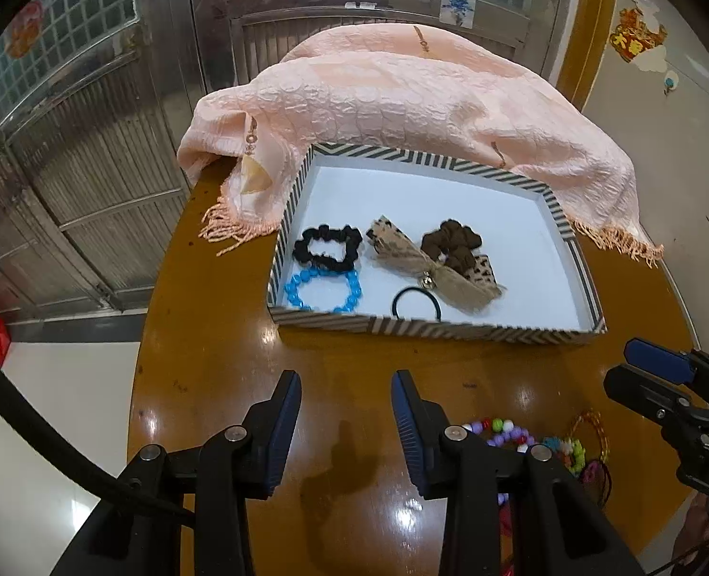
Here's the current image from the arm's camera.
Input: closest to cam between the point at [484, 511] and the black scrunchie at [327, 246]?
A) the point at [484, 511]
B) the black scrunchie at [327, 246]
Output: A
Input: Camera-to-striped tray at [437, 329] range?
A) 22.2 centimeters
B) 10.6 centimeters
C) 5.0 centimeters
D) 46.6 centimeters
Output: A
Input: Determine the distance from the brown scrunchie at [451, 243] to the leopard bow at [433, 268].
A) 30.7 centimeters
B) 4.1 centimeters
C) 8.0 centimeters
D) 15.7 centimeters
Output: B
